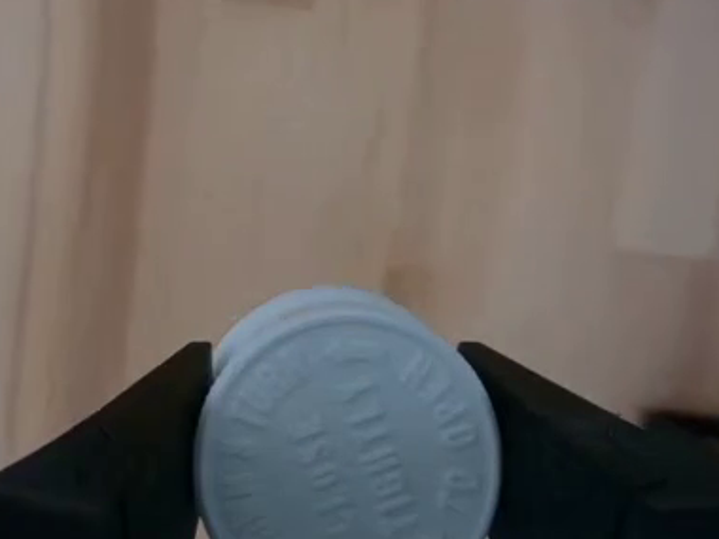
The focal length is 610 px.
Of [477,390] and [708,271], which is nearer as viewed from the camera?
[477,390]

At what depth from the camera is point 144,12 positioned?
0.25 meters

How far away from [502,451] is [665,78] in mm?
232

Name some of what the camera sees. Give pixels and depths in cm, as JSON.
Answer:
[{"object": "white-capped bottle", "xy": [350, 447], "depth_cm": 8.5}]

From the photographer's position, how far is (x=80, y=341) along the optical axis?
262 mm

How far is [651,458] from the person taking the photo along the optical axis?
0.230 ft

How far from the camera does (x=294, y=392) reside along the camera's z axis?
85mm

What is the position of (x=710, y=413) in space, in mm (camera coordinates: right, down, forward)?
(149, 62, 281)

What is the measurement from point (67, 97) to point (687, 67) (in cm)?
26.2

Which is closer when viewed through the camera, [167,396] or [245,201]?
[167,396]

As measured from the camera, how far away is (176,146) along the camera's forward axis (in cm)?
25.8

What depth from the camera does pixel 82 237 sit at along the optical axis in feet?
0.85

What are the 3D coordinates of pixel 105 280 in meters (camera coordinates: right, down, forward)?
(-0.114, 0.005, 0.261)

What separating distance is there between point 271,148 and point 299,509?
0.20m

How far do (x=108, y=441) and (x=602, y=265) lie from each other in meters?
0.25

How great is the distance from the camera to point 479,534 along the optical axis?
0.288 feet

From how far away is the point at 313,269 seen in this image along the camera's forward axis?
0.27 metres
